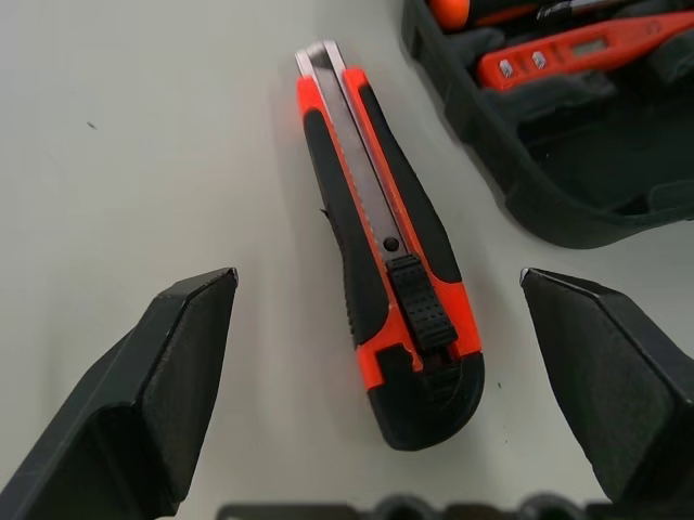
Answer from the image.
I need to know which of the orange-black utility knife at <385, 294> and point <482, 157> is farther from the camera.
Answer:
point <482, 157>
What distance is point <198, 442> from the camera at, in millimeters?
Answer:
roughly 77 millimeters
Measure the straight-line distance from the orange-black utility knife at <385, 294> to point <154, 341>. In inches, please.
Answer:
roughly 3.1 inches
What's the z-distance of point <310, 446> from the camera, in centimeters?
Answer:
roughly 12.6 centimeters
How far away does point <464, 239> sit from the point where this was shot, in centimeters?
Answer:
roughly 15.2 centimeters
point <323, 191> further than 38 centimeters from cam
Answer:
no
